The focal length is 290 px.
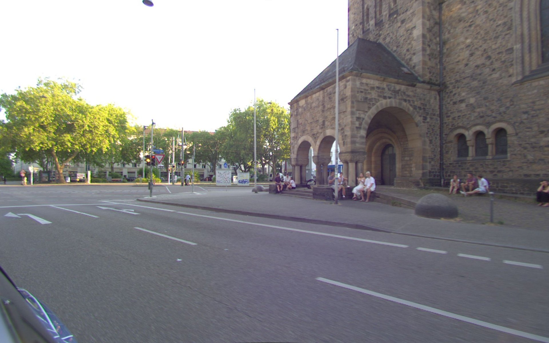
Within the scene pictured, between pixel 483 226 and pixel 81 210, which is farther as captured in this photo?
pixel 81 210

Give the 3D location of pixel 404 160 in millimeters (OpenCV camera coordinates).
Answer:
(8722, -626, 18547)

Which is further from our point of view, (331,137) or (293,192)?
(293,192)

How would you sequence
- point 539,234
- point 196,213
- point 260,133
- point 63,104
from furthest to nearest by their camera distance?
point 260,133, point 63,104, point 196,213, point 539,234

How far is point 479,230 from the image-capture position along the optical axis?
744 cm

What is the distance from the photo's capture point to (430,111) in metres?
17.6

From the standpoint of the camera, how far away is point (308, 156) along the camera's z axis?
2099cm

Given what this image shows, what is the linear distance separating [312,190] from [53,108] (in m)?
55.6

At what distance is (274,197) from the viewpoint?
58.3 ft

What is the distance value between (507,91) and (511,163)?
3668 mm

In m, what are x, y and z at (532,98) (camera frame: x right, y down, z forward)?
(12.72, -3.41, 13.83)

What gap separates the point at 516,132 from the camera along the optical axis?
14.3 m

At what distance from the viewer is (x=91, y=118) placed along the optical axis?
2061 inches

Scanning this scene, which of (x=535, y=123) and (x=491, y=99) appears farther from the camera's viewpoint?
(x=491, y=99)

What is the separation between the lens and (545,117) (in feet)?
43.6

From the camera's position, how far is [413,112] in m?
17.0

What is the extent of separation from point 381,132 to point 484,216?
1201cm

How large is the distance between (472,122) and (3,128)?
6681 cm

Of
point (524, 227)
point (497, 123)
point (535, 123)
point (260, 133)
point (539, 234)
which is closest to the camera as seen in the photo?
point (539, 234)

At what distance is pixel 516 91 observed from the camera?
14376 millimetres

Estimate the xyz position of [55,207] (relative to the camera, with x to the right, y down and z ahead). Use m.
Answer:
(-10.45, 1.75, 13.85)

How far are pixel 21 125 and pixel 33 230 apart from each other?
5794cm

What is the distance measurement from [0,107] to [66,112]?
18225mm
